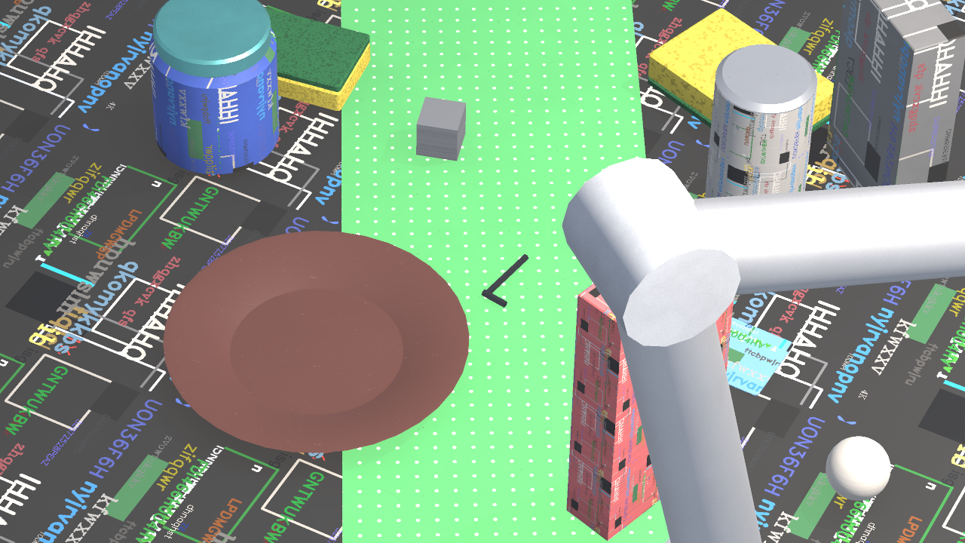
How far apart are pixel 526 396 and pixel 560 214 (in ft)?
0.548

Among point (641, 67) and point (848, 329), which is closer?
point (848, 329)

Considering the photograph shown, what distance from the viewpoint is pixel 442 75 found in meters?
2.430

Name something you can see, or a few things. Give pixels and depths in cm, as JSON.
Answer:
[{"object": "ball", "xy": [858, 468], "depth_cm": 213.4}, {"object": "sponge", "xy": [317, 59], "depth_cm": 240.1}]

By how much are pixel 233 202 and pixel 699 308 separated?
67.4cm

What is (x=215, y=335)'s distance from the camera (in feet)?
7.346

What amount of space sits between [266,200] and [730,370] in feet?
1.116

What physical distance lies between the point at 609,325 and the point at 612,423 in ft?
0.259

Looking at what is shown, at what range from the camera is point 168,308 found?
89.28 inches

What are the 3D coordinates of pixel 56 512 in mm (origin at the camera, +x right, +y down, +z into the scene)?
(-262, 148, 2144)

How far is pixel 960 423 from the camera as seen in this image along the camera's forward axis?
2.209 meters

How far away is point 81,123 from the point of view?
2390 millimetres

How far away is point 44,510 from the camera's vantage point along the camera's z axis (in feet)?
7.039

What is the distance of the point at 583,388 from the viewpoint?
6.768ft

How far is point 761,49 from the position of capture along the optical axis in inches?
89.44

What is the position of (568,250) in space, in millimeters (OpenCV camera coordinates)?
(57, -14, 2311)

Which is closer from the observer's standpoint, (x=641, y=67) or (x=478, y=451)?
(x=478, y=451)

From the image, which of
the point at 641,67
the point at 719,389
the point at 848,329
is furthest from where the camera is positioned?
the point at 641,67
